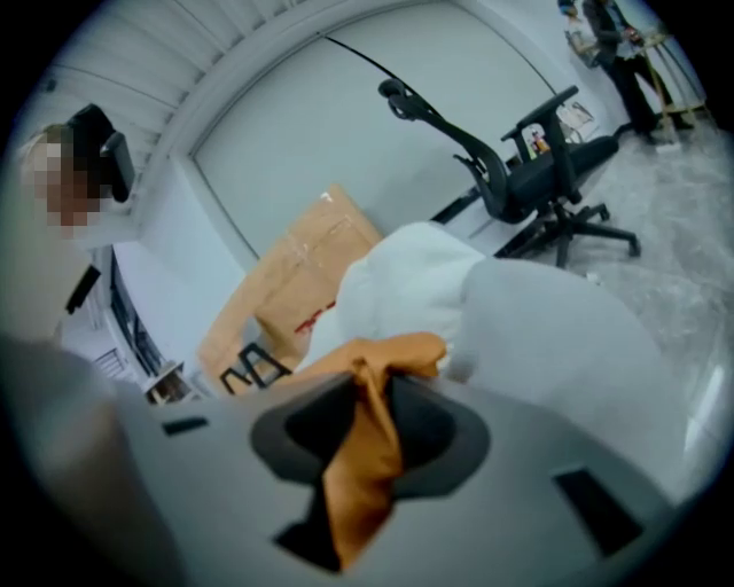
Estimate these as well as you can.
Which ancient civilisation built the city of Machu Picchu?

The Inca civilisation

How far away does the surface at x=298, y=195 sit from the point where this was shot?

About 42.9 inches.

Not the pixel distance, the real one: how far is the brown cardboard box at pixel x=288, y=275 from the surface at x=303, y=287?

About 4.6 inches.

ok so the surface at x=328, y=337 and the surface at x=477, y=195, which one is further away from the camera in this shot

The surface at x=477, y=195.

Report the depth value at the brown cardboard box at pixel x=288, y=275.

About 38.7 inches.

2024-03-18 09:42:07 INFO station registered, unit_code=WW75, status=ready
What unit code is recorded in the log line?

WW75

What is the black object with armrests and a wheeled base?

An office chair

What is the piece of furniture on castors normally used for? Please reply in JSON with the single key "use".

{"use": "sitting"}

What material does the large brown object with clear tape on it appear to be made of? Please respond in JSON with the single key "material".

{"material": "cardboard"}

